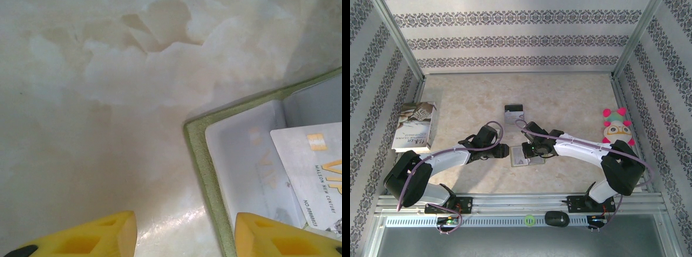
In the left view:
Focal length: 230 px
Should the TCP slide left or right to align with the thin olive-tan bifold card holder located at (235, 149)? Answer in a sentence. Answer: In this image, the thin olive-tan bifold card holder located at (235, 149) sits on the gripper's right.
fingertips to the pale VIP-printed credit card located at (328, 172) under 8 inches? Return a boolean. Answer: true
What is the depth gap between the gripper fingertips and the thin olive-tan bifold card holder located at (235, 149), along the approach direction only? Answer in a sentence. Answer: The remaining forward travel before the fingers are even with the thin olive-tan bifold card holder located at (235, 149) is 5.2 centimeters.
